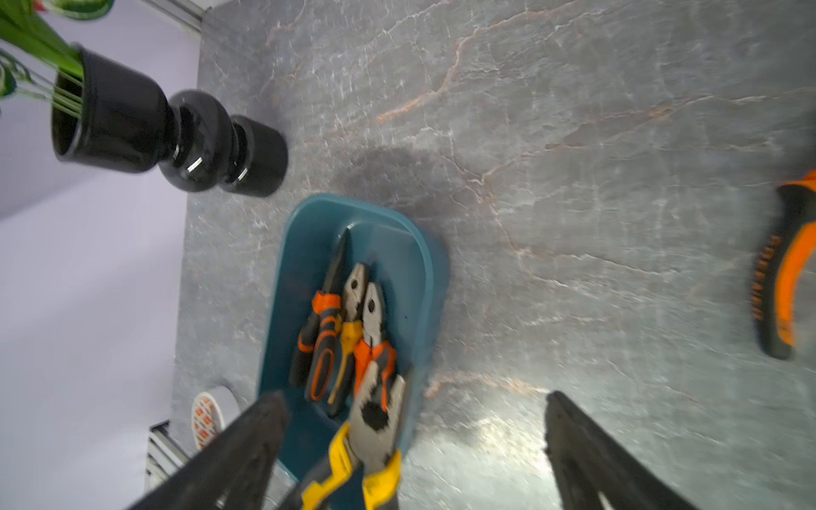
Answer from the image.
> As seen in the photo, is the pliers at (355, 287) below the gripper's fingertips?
No.
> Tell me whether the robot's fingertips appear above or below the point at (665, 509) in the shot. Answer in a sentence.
In the shot, the robot's fingertips are above the point at (665, 509).
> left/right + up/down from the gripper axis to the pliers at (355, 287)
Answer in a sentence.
Go 5.9 centimeters to the left and 8.0 centimeters down.
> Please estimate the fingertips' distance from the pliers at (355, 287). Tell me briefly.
21.1 centimeters in a straight line.
